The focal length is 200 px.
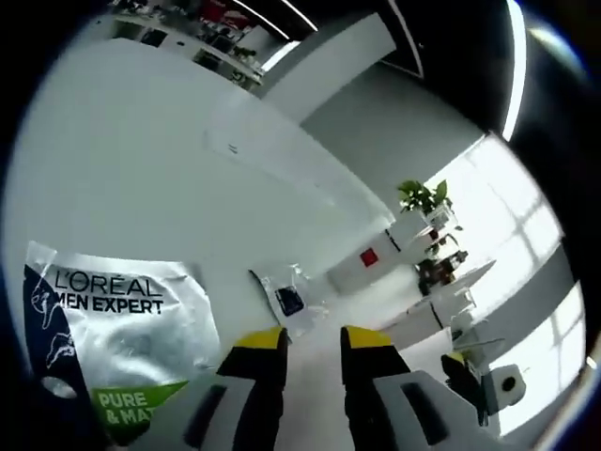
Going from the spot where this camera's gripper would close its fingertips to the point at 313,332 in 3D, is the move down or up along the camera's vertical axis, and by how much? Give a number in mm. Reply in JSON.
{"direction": "down", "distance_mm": 22}

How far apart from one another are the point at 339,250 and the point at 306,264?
0.306 feet

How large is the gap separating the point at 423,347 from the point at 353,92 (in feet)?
11.81

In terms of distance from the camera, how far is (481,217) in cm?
159.3

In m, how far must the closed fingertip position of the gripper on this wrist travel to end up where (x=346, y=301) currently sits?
0.09

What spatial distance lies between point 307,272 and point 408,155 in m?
2.54

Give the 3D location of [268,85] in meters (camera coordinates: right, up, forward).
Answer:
(-0.520, 1.847, 1.876)

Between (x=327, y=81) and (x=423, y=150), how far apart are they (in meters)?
1.49

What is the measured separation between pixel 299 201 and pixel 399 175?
91.80 inches

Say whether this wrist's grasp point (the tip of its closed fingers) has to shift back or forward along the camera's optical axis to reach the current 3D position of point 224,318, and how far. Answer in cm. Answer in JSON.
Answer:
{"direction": "back", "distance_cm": 3.0}

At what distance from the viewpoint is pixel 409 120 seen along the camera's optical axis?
212.3cm

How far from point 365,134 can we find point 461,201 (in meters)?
1.58

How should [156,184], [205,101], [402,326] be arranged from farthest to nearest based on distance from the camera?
1. [205,101]
2. [402,326]
3. [156,184]

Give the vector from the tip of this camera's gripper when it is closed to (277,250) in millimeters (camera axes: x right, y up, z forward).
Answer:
(-26, 39, 45)

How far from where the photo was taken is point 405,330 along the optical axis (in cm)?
18.0

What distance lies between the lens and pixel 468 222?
5.542 feet

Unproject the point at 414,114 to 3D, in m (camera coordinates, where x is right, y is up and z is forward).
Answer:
(1.434, 1.692, 2.078)

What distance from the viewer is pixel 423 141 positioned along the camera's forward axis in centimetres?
201.2

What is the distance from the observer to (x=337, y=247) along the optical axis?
273mm

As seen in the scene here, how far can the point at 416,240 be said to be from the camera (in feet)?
0.60

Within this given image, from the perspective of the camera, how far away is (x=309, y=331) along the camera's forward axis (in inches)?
5.37

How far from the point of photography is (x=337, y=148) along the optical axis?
274.0 cm

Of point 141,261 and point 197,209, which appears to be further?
point 197,209

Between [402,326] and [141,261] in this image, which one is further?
[402,326]

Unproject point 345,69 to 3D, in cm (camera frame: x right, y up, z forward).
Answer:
(43.8, 213.1, 182.5)

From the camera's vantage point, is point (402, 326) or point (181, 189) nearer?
point (181, 189)

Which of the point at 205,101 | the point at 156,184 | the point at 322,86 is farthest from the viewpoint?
the point at 322,86
